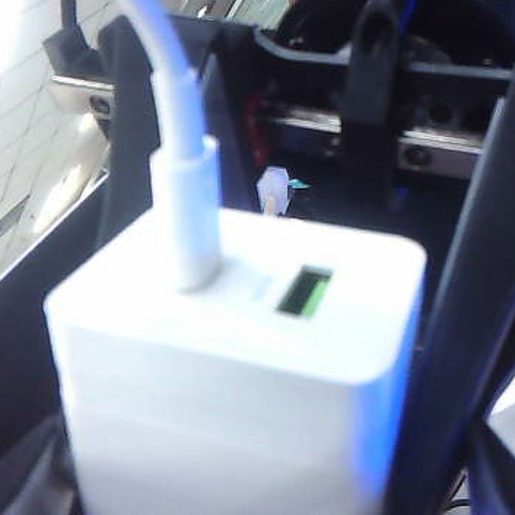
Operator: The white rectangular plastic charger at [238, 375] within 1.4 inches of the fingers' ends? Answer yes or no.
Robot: yes
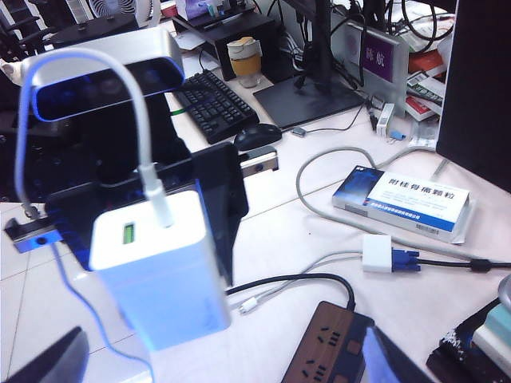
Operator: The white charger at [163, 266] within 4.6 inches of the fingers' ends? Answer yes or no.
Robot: yes
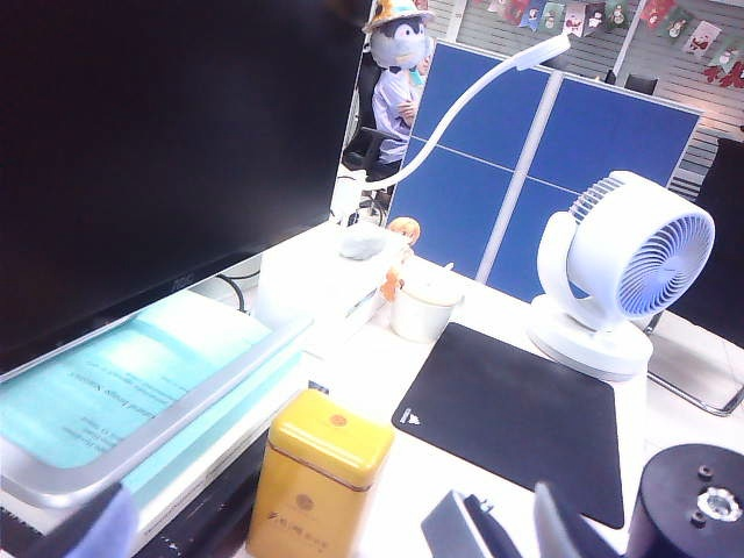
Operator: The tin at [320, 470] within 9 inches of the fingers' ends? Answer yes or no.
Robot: no
